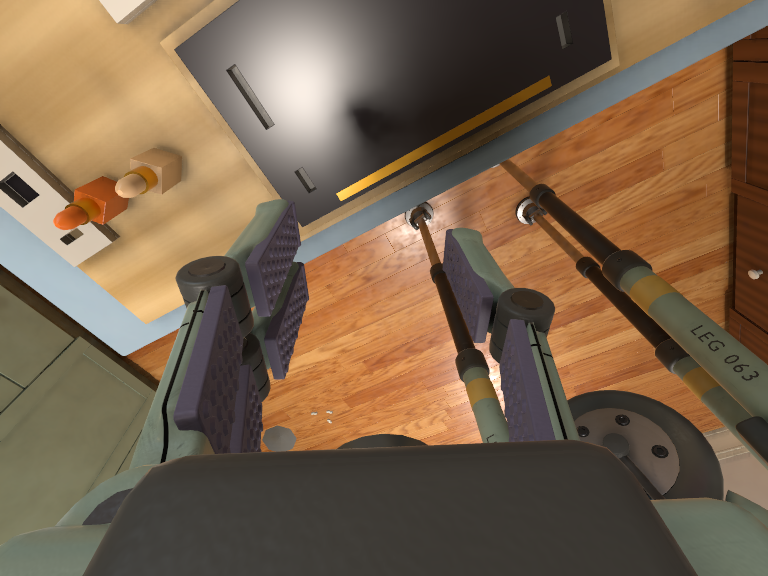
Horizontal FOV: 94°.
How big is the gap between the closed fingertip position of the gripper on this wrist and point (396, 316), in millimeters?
1351

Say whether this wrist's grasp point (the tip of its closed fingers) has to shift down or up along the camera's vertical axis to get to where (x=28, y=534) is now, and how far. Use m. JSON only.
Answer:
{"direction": "down", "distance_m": 0.032}

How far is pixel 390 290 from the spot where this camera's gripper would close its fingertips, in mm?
1273

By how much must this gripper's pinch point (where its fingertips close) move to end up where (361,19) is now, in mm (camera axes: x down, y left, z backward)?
(-161, 10, -92)

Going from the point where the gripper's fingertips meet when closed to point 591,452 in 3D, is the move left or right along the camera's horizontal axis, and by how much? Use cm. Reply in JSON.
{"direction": "right", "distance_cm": 1.6}

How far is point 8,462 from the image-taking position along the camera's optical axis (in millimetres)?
1045

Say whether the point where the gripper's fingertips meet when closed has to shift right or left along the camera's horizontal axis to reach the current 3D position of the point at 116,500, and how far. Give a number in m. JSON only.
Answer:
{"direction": "left", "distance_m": 0.028}

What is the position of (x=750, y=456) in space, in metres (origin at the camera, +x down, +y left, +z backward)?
(0.868, -1.888, -1.859)

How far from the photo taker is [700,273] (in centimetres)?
141.5

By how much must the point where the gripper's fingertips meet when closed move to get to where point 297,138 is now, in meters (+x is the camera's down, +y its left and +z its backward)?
(-0.102, 0.059, -0.129)

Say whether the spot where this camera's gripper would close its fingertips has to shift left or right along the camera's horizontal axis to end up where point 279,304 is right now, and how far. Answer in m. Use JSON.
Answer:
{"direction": "left", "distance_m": 0.032}

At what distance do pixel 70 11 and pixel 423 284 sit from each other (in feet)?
4.03

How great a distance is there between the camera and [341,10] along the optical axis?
0.22 m

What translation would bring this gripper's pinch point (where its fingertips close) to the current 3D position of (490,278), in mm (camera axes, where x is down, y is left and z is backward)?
(3, -36, 23)

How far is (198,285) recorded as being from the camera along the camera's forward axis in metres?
0.08

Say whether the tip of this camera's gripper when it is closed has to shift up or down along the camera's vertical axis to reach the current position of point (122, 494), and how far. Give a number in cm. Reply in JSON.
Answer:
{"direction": "down", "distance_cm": 3.0}

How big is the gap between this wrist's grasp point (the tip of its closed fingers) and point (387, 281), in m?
1.25

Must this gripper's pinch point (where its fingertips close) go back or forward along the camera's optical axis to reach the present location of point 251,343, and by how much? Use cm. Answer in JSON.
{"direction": "back", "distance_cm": 2.8}

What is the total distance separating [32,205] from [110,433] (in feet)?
4.59

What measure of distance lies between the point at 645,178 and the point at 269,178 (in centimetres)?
135.4
